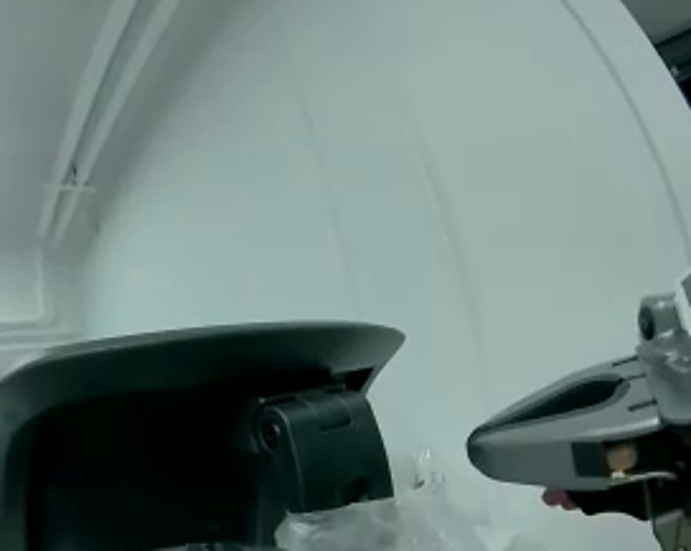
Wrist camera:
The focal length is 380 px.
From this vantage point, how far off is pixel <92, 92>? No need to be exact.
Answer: 171 centimeters
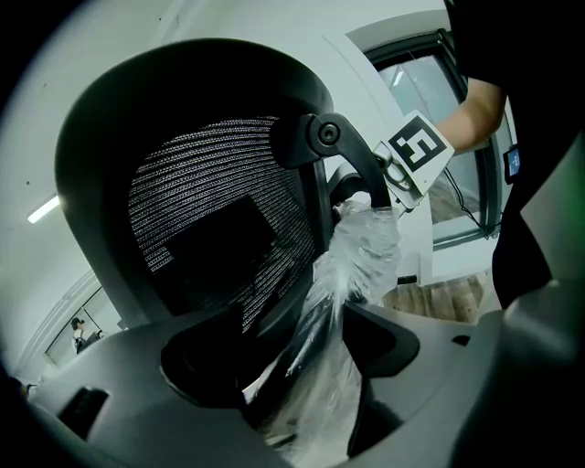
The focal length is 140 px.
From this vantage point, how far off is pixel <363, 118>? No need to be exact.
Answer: 57 centimeters
